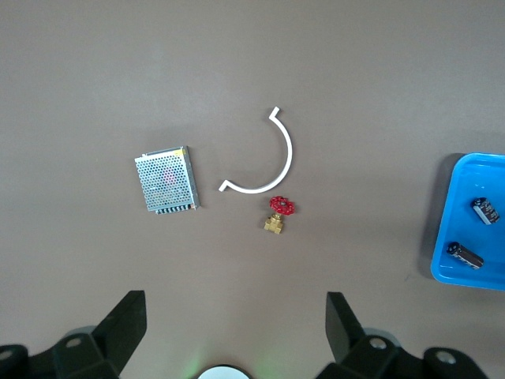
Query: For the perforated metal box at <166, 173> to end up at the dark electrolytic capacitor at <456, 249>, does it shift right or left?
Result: right
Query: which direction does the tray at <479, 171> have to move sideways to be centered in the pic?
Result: left
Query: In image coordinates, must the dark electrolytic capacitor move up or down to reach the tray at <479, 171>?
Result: up
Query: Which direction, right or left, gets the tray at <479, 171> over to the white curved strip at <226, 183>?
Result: left
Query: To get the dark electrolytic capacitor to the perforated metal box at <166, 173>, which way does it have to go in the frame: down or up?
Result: up
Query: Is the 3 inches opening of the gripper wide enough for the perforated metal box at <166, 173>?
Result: no
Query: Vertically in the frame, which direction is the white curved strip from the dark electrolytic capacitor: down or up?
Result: up
